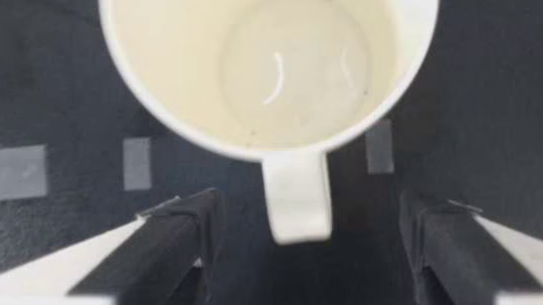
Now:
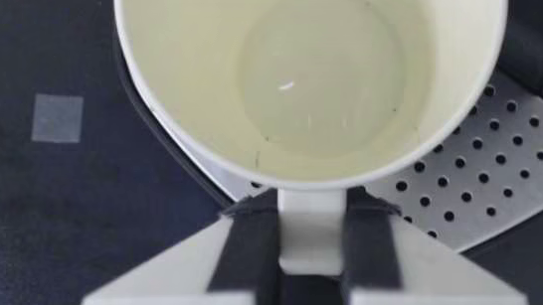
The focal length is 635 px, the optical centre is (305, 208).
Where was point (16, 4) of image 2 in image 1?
out of view
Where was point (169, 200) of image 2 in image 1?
out of view
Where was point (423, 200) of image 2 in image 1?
out of view
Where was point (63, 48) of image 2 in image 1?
out of view
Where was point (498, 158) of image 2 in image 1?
out of view
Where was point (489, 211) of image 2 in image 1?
out of view
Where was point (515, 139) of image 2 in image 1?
out of view
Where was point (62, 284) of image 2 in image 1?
out of view
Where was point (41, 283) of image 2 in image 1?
out of view
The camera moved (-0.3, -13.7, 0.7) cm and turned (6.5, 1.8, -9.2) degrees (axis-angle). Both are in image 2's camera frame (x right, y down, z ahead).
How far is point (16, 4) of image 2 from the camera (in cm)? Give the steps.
Match in image 1: out of view, so can't triangulate
Estimated depth ≈ 25.4 cm
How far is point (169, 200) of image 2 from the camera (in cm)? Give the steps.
Match in image 1: out of view, so can't triangulate
Estimated depth ≈ 24.4 cm
